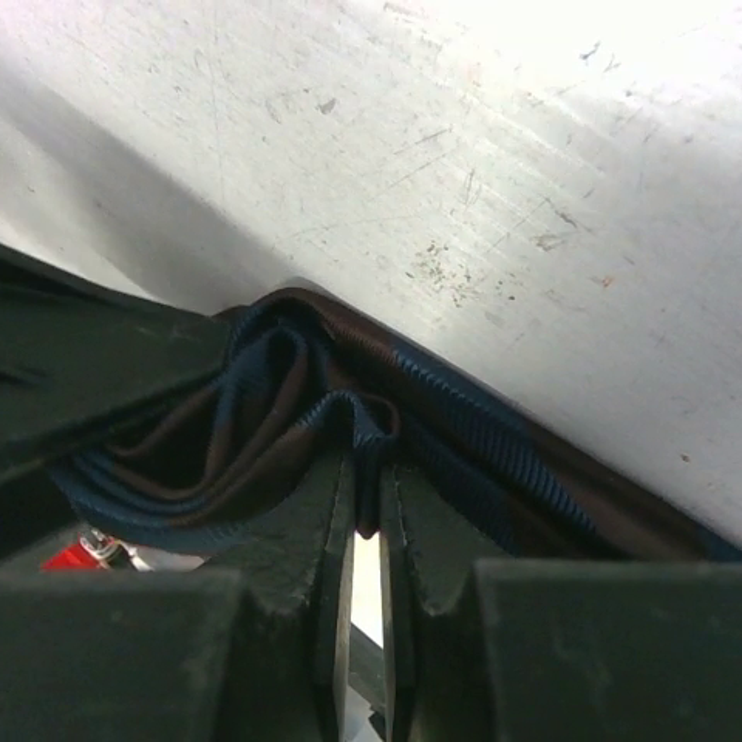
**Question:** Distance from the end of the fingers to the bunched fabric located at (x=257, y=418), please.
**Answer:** roughly 2.7 cm

